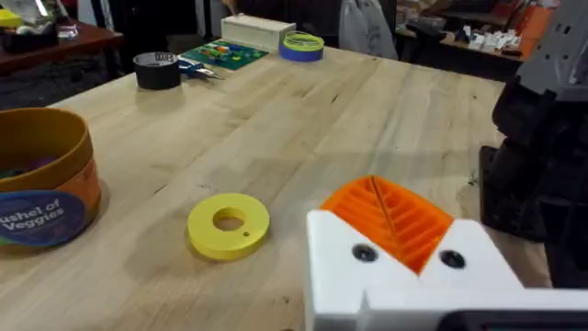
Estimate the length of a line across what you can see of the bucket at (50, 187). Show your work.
Real size ~ 15.1 cm
Edges: (50, 108), (50, 245)
Size in pixels = 245 - 108 = 137 px
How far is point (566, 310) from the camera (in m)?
0.085
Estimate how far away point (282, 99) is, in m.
0.670
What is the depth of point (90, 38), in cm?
120.1
